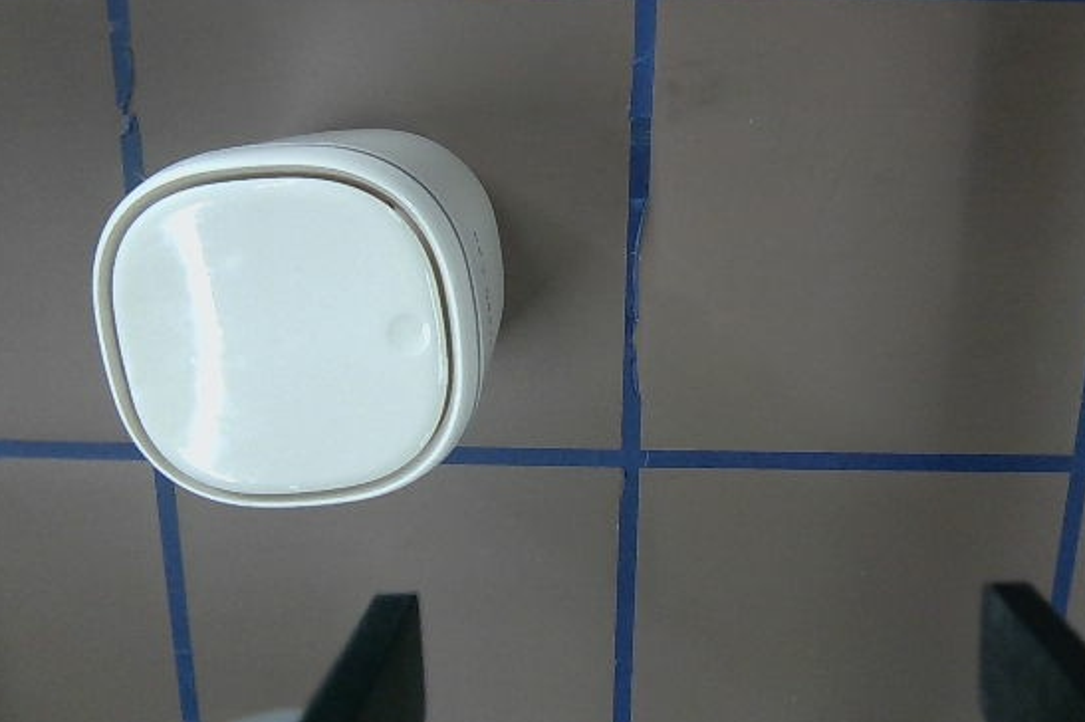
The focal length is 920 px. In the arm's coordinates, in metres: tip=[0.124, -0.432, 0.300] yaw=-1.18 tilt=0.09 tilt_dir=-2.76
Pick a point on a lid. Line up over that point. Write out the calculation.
Lid: at (276, 300)
Spot straight below the gripper: (652, 282)
Gap right in the image ≈ -0.133 m
Gap up in the image ≈ 0.023 m
Image right, in the arm's axes = (cos(yaw), sin(yaw)) = (cos(-1.18), sin(-1.18)) = (0.381, -0.925)
Image up, in the arm's axes = (-sin(yaw), cos(yaw)) = (0.925, 0.381)
Move = gap right · image right + gap up · image up = -0.133 · (0.381, -0.925) + 0.023 · (0.925, 0.381) = (-0.029, 0.132) m
New position = tip + move = (0.124, -0.432) + (-0.029, 0.132) = (0.095, -0.300) m
Distance to move = √((-0.029)² + 0.132²) = 0.135 m
Lined up to begin with (within 0.02 m)? 0.135 ≥ 0.02, so no
